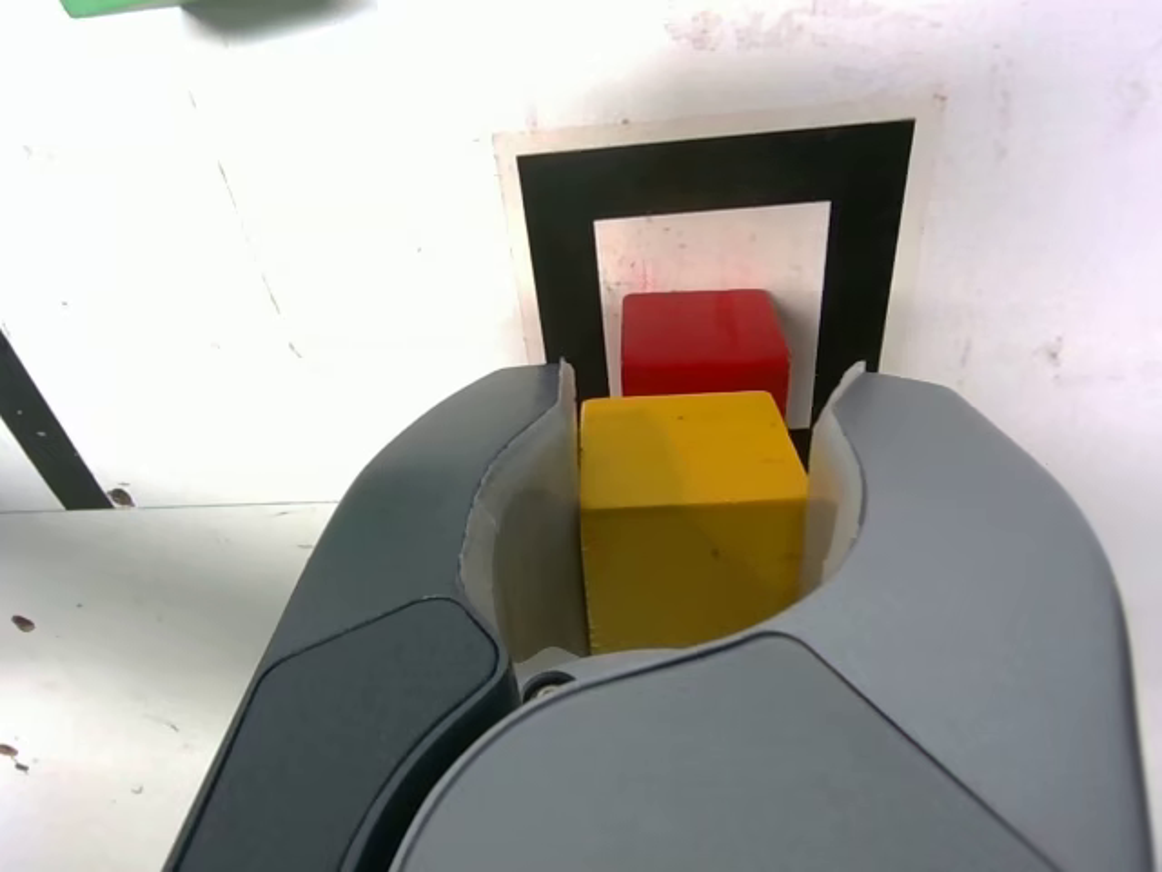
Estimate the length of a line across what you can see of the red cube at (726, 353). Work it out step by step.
Physical span ≈ 3.9 cm
Edge pixels: (621, 353), (788, 353)
Span in the image = 788 − 621 = 167 px
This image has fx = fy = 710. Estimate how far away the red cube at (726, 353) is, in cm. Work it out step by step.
Distance = focal length × physical span ÷ span in the image = 710 × 3.9 ÷ 167 = 16.6 cm
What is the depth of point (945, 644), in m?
0.061
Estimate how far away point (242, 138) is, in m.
0.182
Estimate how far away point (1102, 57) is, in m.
0.159
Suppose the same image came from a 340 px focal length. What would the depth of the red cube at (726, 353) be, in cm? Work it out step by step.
Distance = focal length × physical span ÷ span in the image = 340 × 3.9 ÷ 167 = 7.9 cm
